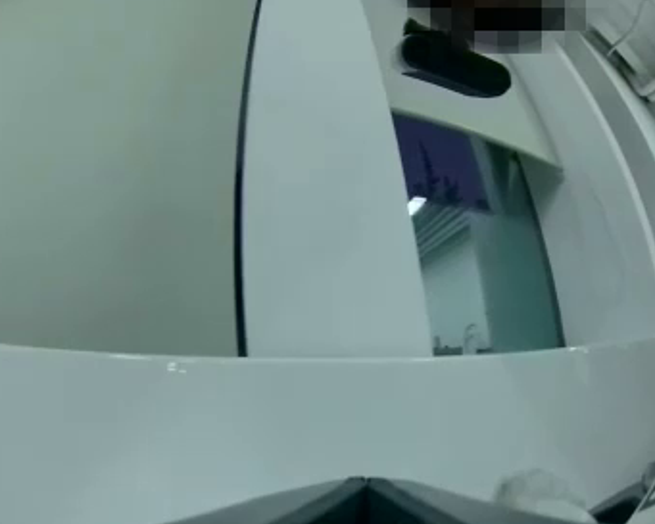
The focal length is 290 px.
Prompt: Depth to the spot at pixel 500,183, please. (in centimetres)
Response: The depth is 112.5 centimetres.

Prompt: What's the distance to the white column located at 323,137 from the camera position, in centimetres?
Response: Roughly 43.7 centimetres from the viewpoint.

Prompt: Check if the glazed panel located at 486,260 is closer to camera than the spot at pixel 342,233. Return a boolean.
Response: False

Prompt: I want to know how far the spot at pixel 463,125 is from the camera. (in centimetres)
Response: The depth is 81.6 centimetres.

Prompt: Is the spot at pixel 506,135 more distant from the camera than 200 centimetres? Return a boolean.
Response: False

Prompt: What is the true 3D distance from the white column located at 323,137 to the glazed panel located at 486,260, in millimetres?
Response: Straight line: 818 millimetres.

